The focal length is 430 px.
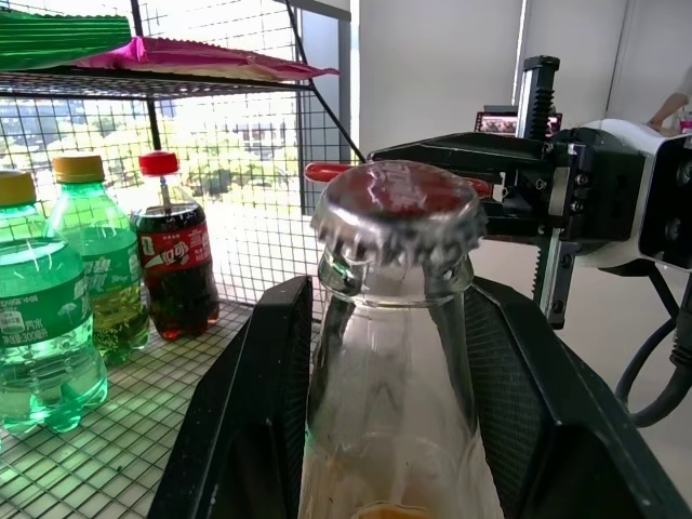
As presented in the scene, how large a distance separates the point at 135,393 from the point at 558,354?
1.002 feet

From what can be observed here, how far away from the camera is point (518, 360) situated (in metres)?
0.069

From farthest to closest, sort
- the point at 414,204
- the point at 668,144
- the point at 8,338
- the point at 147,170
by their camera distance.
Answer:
the point at 147,170 > the point at 8,338 > the point at 668,144 > the point at 414,204

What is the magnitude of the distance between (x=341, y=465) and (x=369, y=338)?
3.0 cm

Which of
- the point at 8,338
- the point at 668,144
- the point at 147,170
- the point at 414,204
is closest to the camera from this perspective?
the point at 414,204

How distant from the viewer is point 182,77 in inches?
8.24

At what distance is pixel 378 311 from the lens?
0.257 feet

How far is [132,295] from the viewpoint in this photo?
319 millimetres

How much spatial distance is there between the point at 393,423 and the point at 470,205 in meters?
0.045

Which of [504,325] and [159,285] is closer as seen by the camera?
[504,325]

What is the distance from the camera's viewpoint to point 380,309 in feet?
0.256

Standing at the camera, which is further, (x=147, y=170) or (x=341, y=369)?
(x=147, y=170)

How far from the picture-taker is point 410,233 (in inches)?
2.81

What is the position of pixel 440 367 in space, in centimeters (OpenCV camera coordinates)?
(1.8, 2.0, 8.2)

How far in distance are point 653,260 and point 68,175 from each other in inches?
12.95

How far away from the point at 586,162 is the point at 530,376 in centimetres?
11.8

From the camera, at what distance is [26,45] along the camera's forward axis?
0.420ft

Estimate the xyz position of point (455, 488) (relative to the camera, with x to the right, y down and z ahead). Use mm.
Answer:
(22, 45, 86)

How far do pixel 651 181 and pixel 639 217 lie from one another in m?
0.015

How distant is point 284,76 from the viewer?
242mm

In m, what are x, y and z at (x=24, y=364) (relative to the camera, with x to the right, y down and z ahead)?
(-0.180, 0.056, 0.234)

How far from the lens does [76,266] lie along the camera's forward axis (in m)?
0.251

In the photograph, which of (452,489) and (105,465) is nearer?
(452,489)
